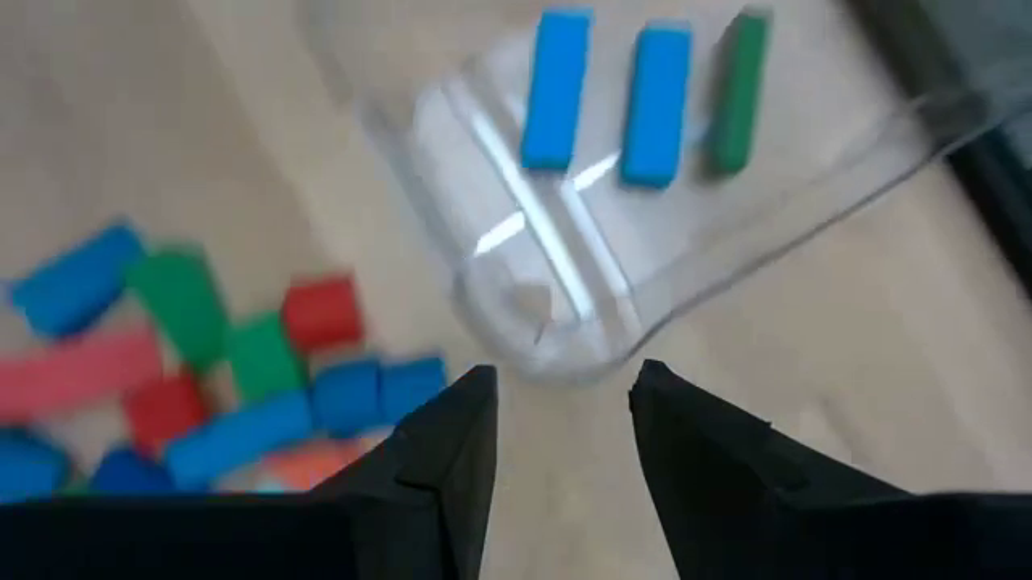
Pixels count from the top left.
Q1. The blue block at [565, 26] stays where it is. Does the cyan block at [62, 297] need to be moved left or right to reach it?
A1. Right.

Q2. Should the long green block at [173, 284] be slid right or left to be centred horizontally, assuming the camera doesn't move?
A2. Right.

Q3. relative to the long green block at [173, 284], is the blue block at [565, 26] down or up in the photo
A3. Up.

